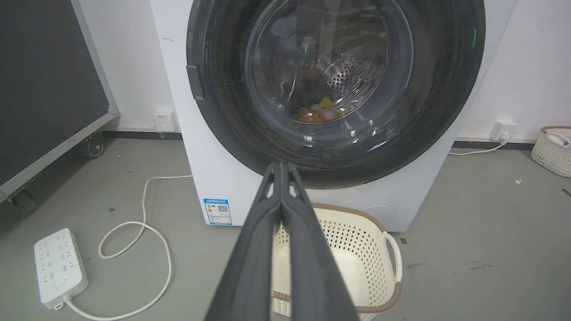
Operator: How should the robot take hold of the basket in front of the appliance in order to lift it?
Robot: Grip it firmly by the rim or handle.
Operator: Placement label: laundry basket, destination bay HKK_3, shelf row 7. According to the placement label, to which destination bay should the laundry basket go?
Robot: The laundry basket should go to destination bay HKK_3.
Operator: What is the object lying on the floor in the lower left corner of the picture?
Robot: It is a white power strip with several outlets and a cable attached.
Operator: How far back from the lens is the point at pixel (x=44, y=89)?
Robot: 709 mm
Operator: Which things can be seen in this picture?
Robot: The picture shows a front-loading washing machine, two light-coloured baskets, a white power strip with a cable, wall sockets, a dark panel on wheels and the gripper.
